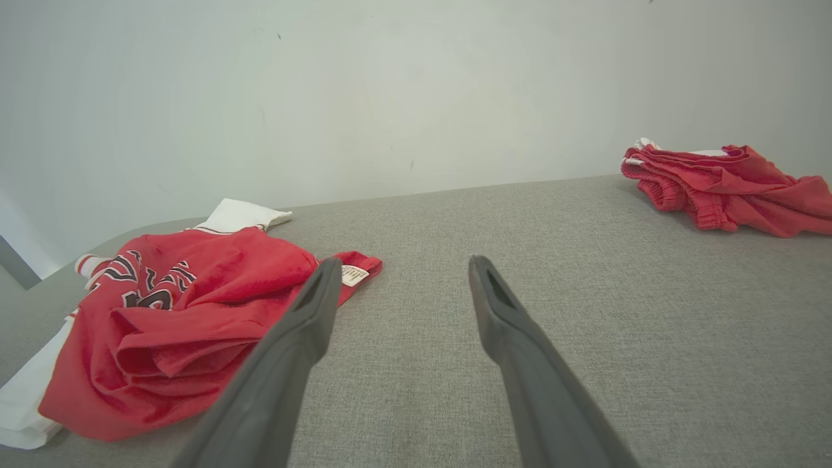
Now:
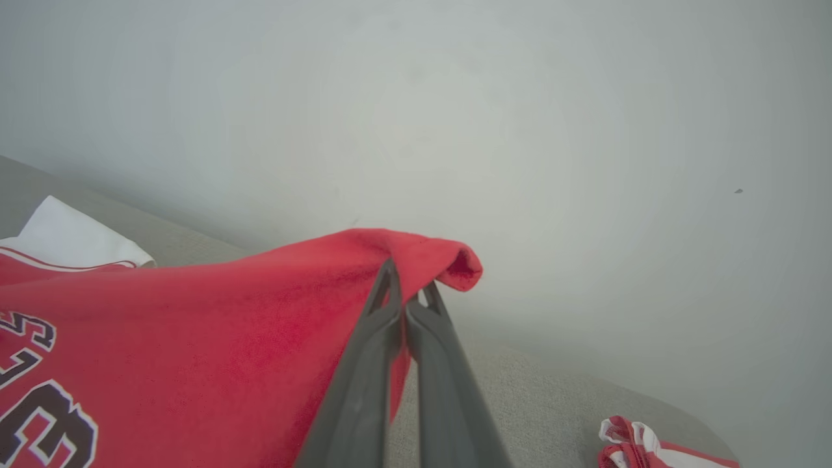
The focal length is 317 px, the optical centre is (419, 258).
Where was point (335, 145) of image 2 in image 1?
[371, 117]
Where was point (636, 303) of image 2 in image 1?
[621, 134]
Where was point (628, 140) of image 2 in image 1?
[552, 21]
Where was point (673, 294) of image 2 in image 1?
[643, 113]
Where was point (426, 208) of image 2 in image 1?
[444, 133]
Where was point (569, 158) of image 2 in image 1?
[520, 51]
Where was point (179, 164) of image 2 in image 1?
[273, 183]
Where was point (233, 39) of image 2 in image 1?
[291, 79]
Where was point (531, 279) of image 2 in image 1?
[537, 152]
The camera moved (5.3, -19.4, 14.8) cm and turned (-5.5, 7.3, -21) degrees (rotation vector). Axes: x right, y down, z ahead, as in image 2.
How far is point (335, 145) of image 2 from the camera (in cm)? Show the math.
In image 1: (371, 117)
Lens distortion: small
Corrected for the turn = (371, 117) rotated by (5.5, -7.3, 21) degrees = (390, 60)
Shift in y = 60 - 145 = -85 px
Pixels from centre = 60 - 258 = -198 px
Depth = (focal length · move down - pixels from centre · move ahead) / shift = (317 · (-19.4) - (-198) · 14.8) / (-85) = (-6149.8 - (-2930.4)) / (-85) = -3219.4 / (-85) = 37.9 cm
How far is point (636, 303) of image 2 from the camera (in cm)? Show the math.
In image 1: (621, 134)
Lens distortion: small
Corrected for the turn = (621, 134) rotated by (5.5, -7.3, 21) degrees = (608, 181)
Shift in y = 181 - 303 = -122 px
Pixels from centre = 181 - 258 = -77 px
Depth = (focal length · move down - pixels from centre · move ahead) / shift = (317 · (-19.4) - (-77) · 14.8) / (-122) = (-6149.8 - (-1139.6)) / (-122) = -5010.2 / (-122) = 41.1 cm
